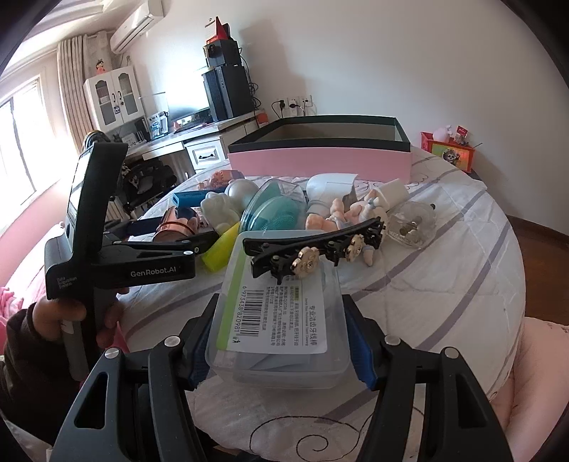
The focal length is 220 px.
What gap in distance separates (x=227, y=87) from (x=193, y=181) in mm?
1083

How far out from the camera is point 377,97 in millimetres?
1055

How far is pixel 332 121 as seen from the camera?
17.39 inches

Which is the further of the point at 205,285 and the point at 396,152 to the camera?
the point at 396,152

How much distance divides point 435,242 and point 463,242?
0.112 ft

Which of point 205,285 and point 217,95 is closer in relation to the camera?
point 205,285

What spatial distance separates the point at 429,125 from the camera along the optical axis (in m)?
1.012

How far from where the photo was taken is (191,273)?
15.1 centimetres

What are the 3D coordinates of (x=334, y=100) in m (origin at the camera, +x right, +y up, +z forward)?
(0.357, 0.939, 1.184)

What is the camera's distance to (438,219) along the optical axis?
18.5 centimetres

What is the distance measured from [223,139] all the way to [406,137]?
1087 millimetres

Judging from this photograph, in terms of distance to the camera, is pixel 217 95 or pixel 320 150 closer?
pixel 320 150

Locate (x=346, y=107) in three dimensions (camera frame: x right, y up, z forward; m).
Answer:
(0.429, 0.889, 1.185)

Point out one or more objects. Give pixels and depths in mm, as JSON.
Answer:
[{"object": "barcode label", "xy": [277, 313], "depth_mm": 92}]

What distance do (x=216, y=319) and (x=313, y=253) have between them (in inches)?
2.17

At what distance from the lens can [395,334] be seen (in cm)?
11.2

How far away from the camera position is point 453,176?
0.251 meters

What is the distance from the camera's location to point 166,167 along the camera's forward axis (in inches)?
68.97
